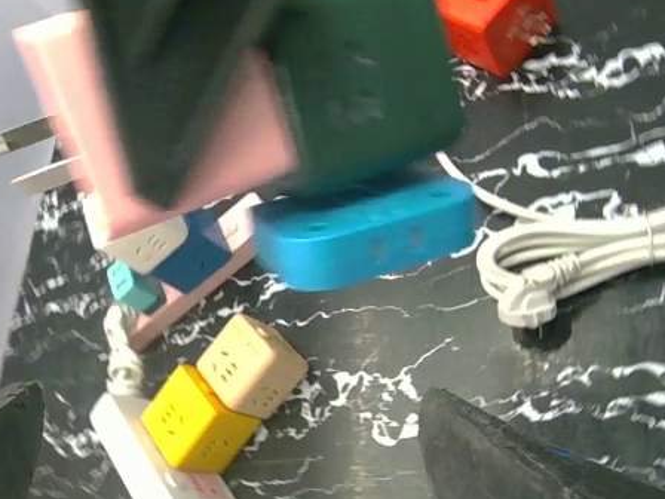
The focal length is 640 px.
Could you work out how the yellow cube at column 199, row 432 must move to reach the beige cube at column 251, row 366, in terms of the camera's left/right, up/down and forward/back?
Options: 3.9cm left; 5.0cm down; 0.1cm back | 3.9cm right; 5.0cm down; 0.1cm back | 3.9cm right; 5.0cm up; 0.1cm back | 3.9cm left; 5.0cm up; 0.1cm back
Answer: 3.9cm right; 5.0cm up; 0.1cm back
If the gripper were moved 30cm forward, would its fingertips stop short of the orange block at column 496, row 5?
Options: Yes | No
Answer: Yes
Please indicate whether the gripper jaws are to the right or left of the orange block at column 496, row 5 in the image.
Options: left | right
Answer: left
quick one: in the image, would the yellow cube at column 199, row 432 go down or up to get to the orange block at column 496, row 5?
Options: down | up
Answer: up
